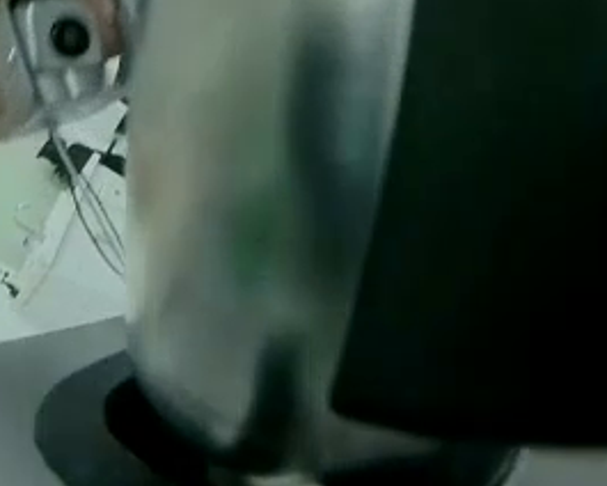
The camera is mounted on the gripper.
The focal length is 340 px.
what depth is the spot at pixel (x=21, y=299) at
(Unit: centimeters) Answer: 176.0
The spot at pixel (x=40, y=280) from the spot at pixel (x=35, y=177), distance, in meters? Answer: 1.106
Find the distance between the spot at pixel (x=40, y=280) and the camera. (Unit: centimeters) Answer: 175.7
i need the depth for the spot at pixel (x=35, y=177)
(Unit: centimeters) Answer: 231.3
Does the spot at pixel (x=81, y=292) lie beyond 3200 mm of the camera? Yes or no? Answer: No
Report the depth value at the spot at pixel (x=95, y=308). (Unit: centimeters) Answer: 184.0
